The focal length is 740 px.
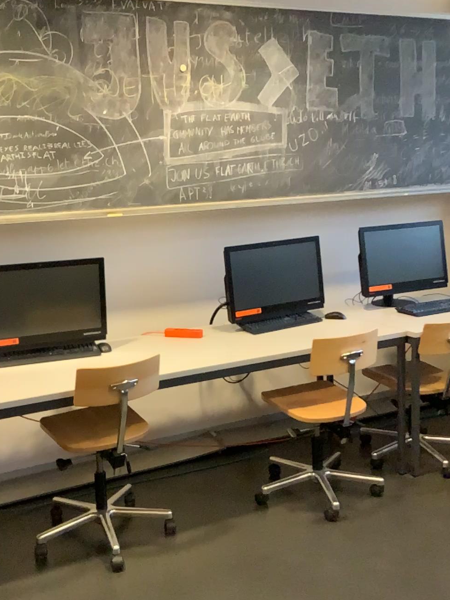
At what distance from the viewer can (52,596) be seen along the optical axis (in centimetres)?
276

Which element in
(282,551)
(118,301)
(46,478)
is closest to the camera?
(282,551)

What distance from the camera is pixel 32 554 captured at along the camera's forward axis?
3029mm

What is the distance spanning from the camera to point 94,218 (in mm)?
3678

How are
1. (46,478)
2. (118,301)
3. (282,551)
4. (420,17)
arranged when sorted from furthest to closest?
(420,17), (118,301), (46,478), (282,551)

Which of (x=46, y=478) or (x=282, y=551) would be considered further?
(x=46, y=478)

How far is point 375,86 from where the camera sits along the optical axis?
13.7 ft

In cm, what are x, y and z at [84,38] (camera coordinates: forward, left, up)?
(333, 65, 121)

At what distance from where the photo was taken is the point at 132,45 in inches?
136

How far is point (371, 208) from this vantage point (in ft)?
14.6

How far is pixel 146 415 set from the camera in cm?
417

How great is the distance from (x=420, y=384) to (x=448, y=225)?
1.30m

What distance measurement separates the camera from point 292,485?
356 cm

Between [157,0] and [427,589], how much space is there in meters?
2.85

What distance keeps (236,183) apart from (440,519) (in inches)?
73.1

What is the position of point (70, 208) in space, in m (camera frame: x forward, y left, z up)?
(3.41, 0.72, 0.43)

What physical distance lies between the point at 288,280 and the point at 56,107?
1456 millimetres

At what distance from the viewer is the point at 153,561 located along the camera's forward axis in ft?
9.75

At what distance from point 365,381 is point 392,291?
549mm

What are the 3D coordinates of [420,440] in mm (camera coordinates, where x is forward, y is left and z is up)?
(3967, -1024, -733)

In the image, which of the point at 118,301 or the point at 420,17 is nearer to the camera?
the point at 118,301

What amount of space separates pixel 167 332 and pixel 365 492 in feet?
3.90
